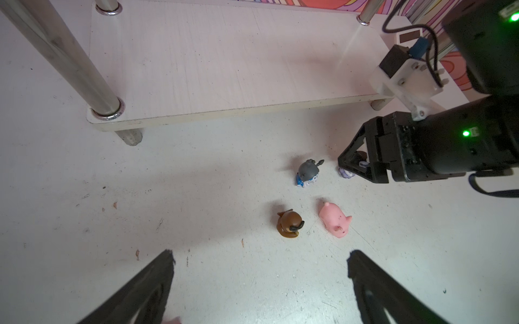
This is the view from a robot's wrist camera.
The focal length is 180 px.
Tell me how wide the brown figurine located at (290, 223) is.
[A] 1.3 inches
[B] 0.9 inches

[A] 1.3 inches

